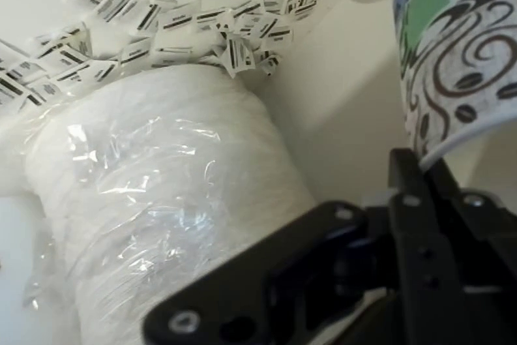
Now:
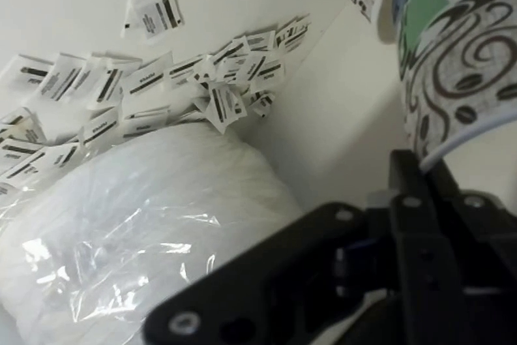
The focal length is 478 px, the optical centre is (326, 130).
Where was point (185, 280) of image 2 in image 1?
[187, 176]
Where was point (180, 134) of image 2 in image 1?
[198, 72]
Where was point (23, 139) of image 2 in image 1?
[76, 49]
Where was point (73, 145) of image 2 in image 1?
[112, 63]
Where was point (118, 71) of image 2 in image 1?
[158, 7]
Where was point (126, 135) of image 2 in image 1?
[154, 65]
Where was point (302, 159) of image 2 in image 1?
[297, 116]
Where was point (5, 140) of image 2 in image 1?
[63, 46]
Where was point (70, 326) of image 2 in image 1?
[92, 199]
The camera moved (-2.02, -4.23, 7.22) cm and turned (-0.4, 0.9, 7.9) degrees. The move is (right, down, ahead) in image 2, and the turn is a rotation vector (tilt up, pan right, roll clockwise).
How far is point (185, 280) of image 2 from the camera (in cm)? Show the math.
Same point in image 1: (187, 176)
Lens distortion: small
Without the rotation = (187, 176) rotated by (0.4, -0.9, -7.9) degrees = (186, 192)
Shift in y = 192 - 280 = -88 px
Pixels from centre = 192 - 130 = 62 px
Depth = (focal length * move down - pixels from centre * move ahead) / shift = (478 * (-4.23) - 62 * 7.22) / (-88) = (-2021.94 - 447.64) / (-88) = -2469.58 / (-88) = 28.1 cm
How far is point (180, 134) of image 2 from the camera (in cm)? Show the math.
Same point in image 1: (198, 72)
Lens distortion: small
Without the rotation = (198, 72) rotated by (0.4, -0.9, -7.9) degrees = (183, 87)
Shift in y = 87 - 134 = -47 px
Pixels from centre = 87 - 130 = -43 px
Depth = (focal length * move down - pixels from centre * move ahead) / shift = (478 * (-4.23) - (-43) * 7.22) / (-47) = (-2021.94 - (-310.46)) / (-47) = -1711.48 / (-47) = 36.4 cm
